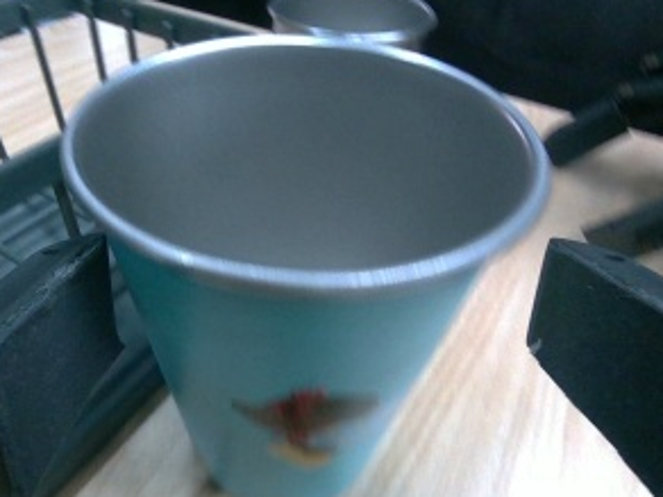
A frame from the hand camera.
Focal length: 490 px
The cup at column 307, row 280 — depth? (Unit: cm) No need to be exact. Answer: Roughly 6 centimeters.
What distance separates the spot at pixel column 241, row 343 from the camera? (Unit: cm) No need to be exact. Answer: I'd estimate 8 centimeters.
